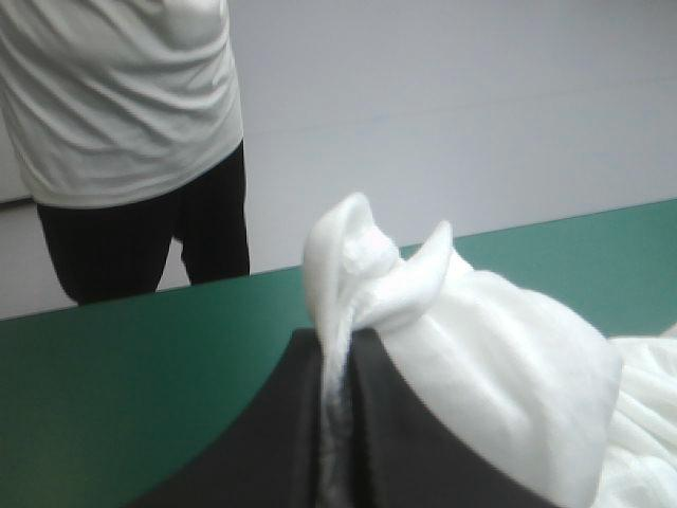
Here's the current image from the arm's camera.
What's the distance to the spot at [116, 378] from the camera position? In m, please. about 0.633 metres
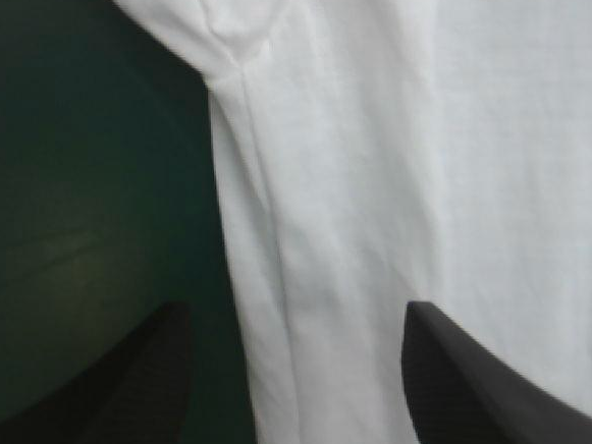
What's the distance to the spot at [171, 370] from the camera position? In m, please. about 0.104 metres
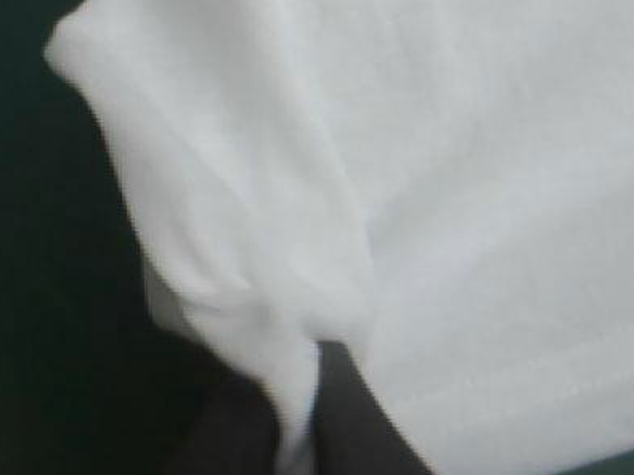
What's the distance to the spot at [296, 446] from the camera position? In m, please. about 0.102 metres
